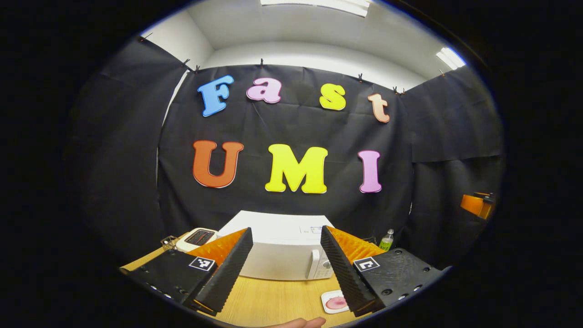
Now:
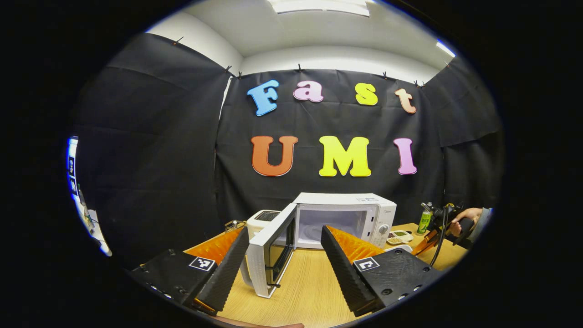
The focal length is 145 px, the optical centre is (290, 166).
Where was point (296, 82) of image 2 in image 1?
[253, 79]
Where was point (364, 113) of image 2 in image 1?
[326, 119]
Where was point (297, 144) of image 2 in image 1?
[242, 152]
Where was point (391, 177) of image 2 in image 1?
[350, 195]
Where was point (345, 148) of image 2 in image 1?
[298, 160]
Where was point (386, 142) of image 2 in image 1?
[348, 155]
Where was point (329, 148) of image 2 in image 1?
[278, 159]
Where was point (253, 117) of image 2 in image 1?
[199, 118]
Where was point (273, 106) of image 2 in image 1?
[222, 106]
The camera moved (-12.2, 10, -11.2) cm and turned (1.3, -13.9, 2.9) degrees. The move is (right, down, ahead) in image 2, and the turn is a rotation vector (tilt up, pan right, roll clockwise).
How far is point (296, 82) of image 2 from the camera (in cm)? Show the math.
In image 1: (253, 79)
Lens distortion: too large to triangulate
Estimated depth ≈ 97.0 cm
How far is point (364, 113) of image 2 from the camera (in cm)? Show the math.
In image 1: (326, 119)
Lens distortion: too large to triangulate
Estimated depth ≈ 86.5 cm
